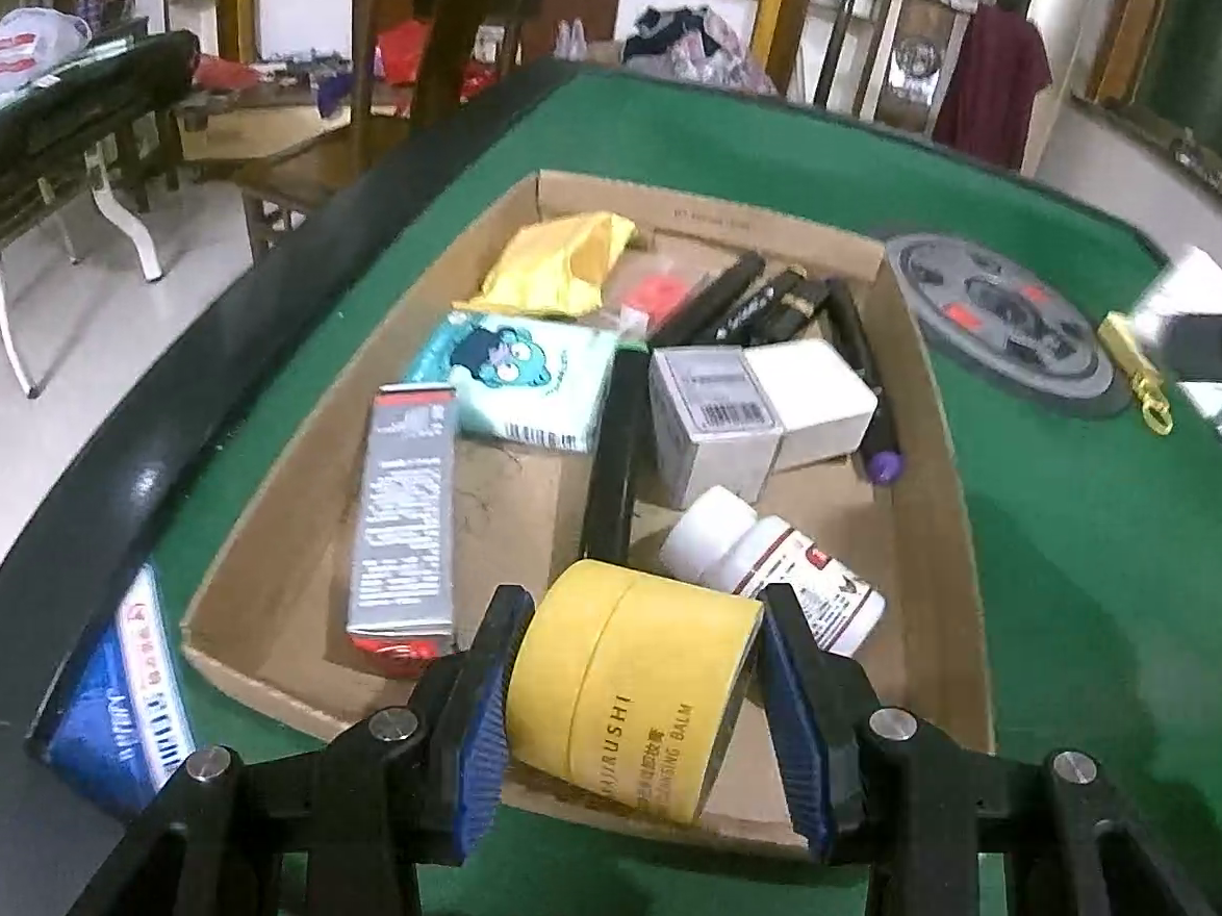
For grasp planning: is the width of the blue cartoon tissue pack more than 100 millimetres? Write 1 for yes and 0 for no. Answer: 0
in the frame, does the blue cartoon tissue pack sit left or right of the grey barcode box at x=713, y=418? Answer: Left
